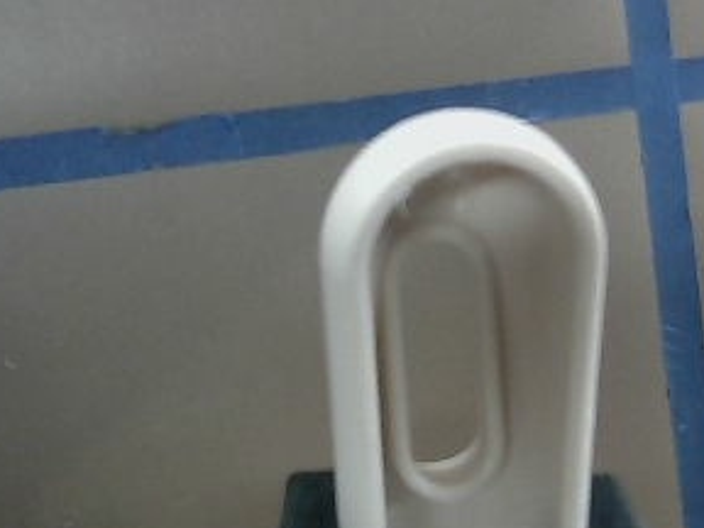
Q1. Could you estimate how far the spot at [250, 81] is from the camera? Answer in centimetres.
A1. Approximately 23.6 cm.

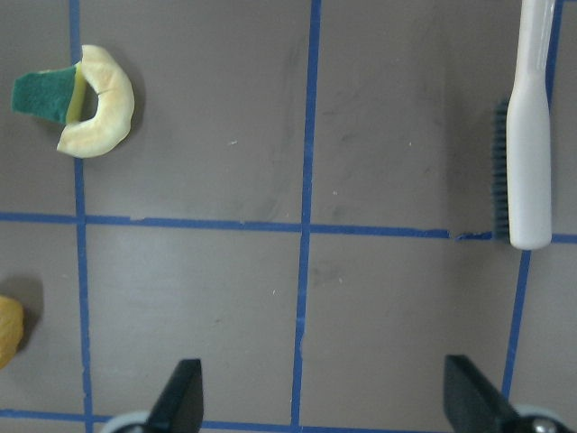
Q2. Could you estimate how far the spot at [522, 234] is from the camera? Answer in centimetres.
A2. Approximately 39.1 cm.

